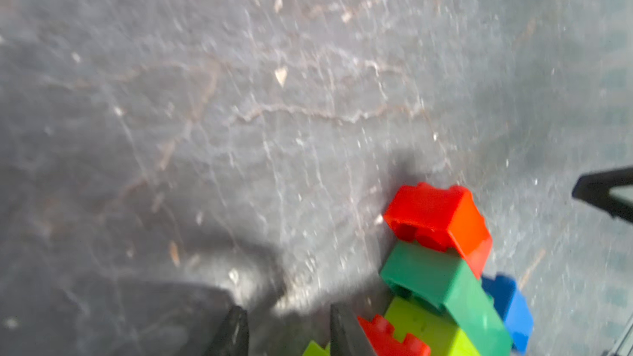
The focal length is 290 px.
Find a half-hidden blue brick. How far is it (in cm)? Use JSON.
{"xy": [501, 286], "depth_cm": 14.2}
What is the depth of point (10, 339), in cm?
6.8
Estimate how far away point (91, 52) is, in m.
0.075
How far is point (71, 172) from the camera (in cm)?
7.3
